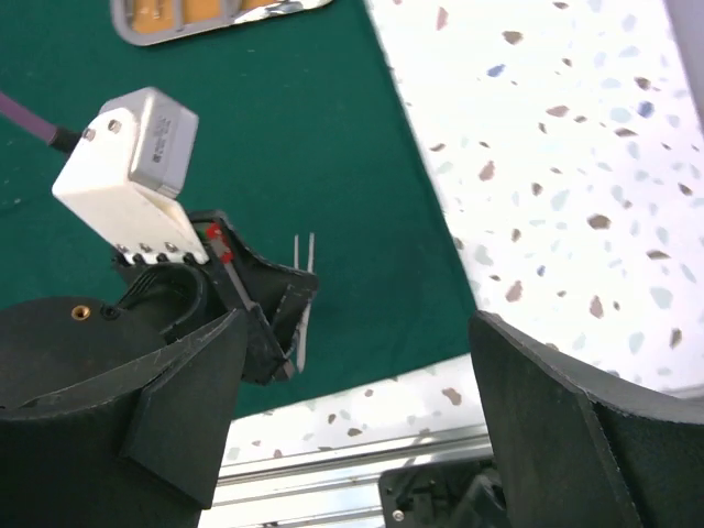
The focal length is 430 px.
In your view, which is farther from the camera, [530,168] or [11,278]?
[11,278]

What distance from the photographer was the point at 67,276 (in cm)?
45.8

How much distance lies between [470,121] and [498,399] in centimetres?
36.3

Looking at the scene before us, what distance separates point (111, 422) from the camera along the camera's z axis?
0.226 ft

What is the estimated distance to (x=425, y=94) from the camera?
432 mm

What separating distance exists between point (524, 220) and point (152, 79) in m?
0.418

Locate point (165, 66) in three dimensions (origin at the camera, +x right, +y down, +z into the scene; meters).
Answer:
(-0.212, -0.222, 0.465)

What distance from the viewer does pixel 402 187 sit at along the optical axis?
42.3 cm

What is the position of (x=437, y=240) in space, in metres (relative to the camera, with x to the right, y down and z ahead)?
(0.073, -0.029, 0.414)

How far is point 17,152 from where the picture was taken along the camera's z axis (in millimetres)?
478

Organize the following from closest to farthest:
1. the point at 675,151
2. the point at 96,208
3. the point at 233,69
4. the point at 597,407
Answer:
the point at 597,407 → the point at 96,208 → the point at 675,151 → the point at 233,69

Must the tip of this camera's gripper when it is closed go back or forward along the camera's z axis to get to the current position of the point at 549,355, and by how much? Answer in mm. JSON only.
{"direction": "back", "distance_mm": 48}

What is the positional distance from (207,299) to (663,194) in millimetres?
411

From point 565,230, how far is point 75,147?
385 millimetres

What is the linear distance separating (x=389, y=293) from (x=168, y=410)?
33.3cm

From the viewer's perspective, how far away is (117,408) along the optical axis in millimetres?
71

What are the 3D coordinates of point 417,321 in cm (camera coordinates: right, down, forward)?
(5.3, 4.8, 41.0)

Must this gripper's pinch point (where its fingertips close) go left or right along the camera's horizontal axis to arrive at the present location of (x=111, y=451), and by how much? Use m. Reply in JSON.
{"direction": "left", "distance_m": 0.039}

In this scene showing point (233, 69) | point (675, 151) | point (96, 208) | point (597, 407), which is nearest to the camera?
point (597, 407)

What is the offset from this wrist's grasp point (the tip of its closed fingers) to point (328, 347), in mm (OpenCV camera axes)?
(-30, 55, 269)

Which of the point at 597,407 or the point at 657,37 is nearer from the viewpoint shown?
the point at 597,407

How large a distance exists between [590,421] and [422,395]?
350 mm

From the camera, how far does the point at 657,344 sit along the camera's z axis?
1.269ft

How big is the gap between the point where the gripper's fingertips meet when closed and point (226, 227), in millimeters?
99

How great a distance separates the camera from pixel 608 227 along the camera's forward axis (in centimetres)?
40.0

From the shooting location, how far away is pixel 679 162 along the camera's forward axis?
397mm
